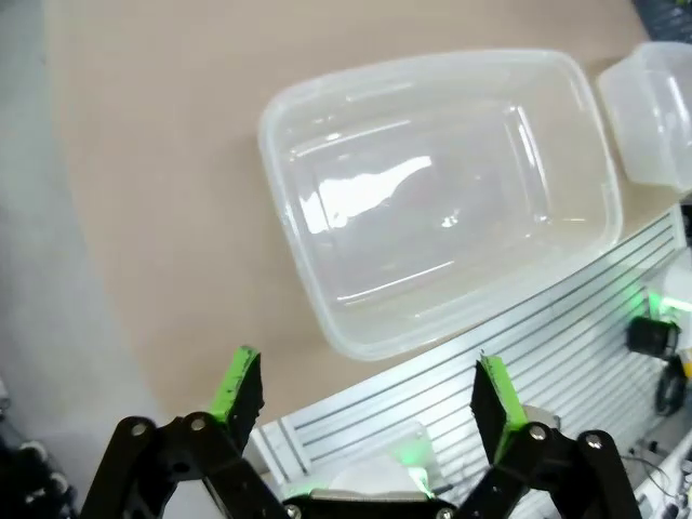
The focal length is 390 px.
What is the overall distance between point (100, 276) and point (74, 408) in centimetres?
112.3

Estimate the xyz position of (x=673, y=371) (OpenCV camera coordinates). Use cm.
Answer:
(84.7, 27.5, 73.4)

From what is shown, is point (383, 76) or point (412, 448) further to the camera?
point (412, 448)

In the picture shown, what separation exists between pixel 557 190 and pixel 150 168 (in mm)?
457

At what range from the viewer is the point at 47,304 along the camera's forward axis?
40.33 inches

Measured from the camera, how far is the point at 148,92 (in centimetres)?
32.2

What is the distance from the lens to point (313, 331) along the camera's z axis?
37.6 centimetres

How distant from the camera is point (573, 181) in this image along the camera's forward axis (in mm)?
416

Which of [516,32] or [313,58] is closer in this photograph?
[313,58]

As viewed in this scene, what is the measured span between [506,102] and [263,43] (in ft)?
0.926

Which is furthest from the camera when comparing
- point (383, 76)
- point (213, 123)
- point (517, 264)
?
point (517, 264)

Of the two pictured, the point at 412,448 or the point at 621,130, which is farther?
the point at 412,448

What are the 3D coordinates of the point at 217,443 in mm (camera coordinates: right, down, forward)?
(-33, 46, 91)

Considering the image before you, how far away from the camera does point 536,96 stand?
1.371ft

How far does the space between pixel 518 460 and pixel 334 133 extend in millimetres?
340

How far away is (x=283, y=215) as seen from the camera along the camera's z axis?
26.0cm

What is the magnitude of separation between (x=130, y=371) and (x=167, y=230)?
3.276ft

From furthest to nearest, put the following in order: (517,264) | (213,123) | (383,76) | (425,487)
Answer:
1. (425,487)
2. (517,264)
3. (213,123)
4. (383,76)

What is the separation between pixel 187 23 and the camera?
32.4 cm

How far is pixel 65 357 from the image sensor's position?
41.20 inches

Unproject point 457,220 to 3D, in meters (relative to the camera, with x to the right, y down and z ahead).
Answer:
(0.119, -0.048, 0.404)

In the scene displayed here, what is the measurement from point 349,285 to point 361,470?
320mm

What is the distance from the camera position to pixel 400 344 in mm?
296
